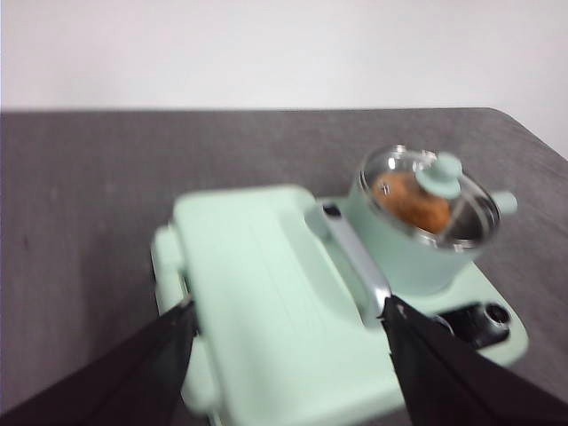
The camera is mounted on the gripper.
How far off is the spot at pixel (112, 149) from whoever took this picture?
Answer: 23.0 inches.
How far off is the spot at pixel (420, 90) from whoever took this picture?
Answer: 35.7 inches.
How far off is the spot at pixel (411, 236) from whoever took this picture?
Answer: 15.2 inches.
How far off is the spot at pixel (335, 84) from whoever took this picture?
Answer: 31.6 inches.
